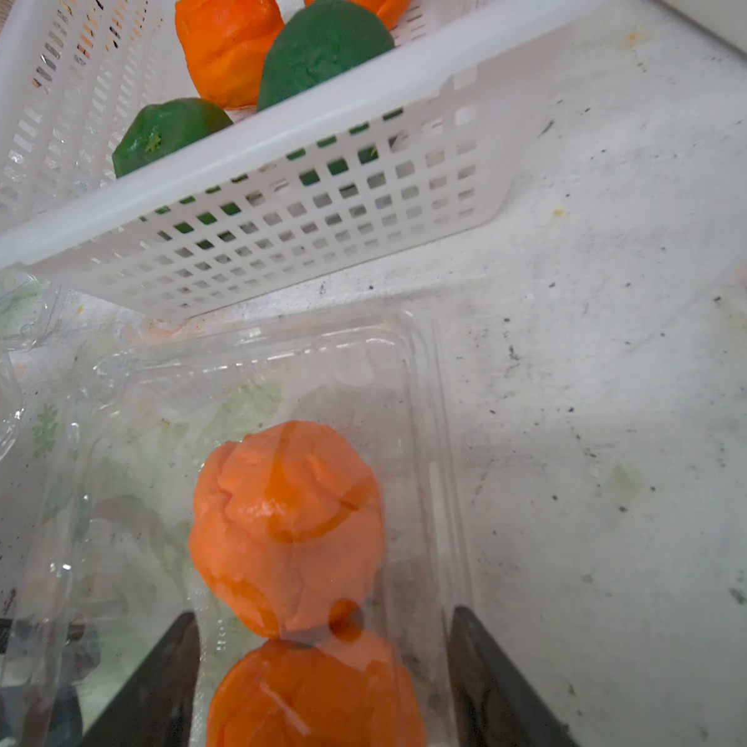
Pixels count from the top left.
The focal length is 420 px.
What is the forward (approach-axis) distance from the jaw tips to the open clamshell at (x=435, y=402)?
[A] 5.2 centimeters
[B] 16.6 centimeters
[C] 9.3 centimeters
C
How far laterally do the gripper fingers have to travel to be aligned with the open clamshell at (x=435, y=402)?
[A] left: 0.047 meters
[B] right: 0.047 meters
B
